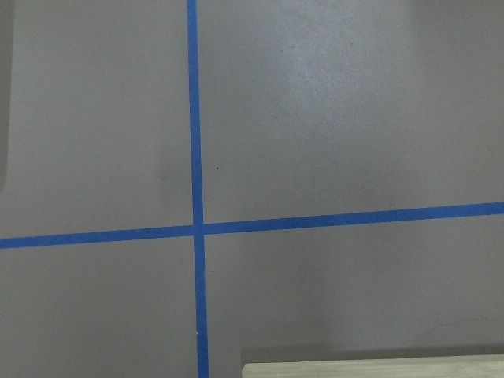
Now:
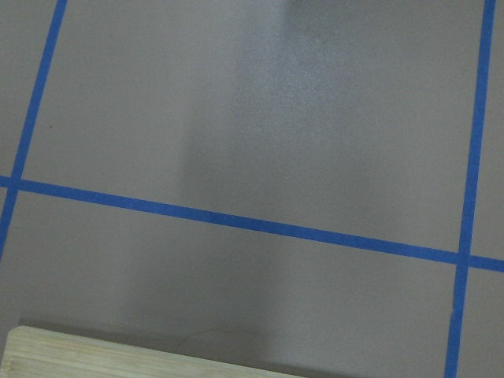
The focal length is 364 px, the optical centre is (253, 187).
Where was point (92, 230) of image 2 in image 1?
[287, 255]
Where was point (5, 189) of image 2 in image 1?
[192, 237]
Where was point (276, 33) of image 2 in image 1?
[410, 23]
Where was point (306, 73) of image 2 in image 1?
[453, 52]
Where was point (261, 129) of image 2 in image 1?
[425, 117]
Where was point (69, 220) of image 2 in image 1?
[262, 252]
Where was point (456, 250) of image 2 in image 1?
out of view
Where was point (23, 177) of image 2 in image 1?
[205, 221]
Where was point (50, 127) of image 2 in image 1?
[217, 168]
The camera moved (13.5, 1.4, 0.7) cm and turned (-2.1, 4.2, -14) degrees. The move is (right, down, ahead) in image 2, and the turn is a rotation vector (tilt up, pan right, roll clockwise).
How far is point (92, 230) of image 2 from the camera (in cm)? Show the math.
Match in image 1: (287, 255)
Lens distortion: small
Without the rotation = (287, 255) rotated by (2.1, -4.2, 14) degrees = (245, 244)
Disparity in x = 245 - 92 = 153 px
Pixels from centre = 245 - 253 = -8 px
Depth = (focal length * move right - pixels from centre * move ahead) / disparity = (364 * 13.5 - (-8) * 0.7) / 153 = (4914 - (-5.6)) / 153 = 4919.6 / 153 = 32.2 cm
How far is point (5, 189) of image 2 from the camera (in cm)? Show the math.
Match in image 1: (192, 237)
Lens distortion: small
Without the rotation = (192, 237) rotated by (2.1, -4.2, 14) degrees = (156, 205)
Disparity in x = 156 - 5 = 151 px
Pixels from centre = 156 - 253 = -97 px
Depth = (focal length * move right - pixels from centre * move ahead) / disparity = (364 * 13.5 - (-97) * 0.7) / 151 = (4914 - (-67.9)) / 151 = 4981.9 / 151 = 33.0 cm
